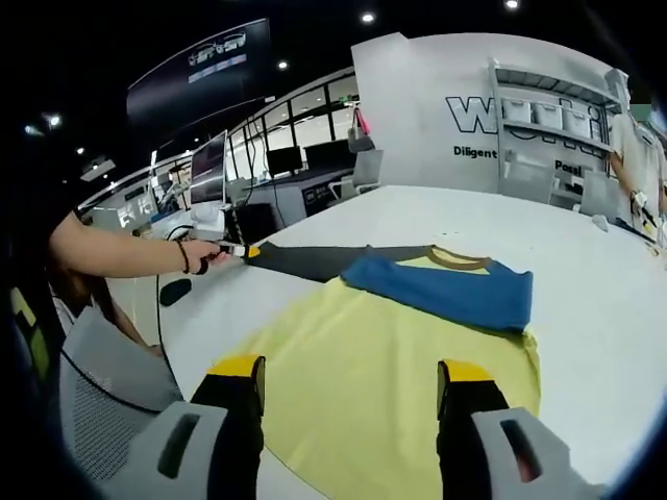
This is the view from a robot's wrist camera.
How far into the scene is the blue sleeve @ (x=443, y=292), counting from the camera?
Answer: Around 0.306 m.
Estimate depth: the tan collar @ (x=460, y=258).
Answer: Around 0.384 m.
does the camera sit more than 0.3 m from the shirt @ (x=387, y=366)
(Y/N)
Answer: N.
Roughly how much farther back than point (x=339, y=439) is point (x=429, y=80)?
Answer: Around 1.645 m.
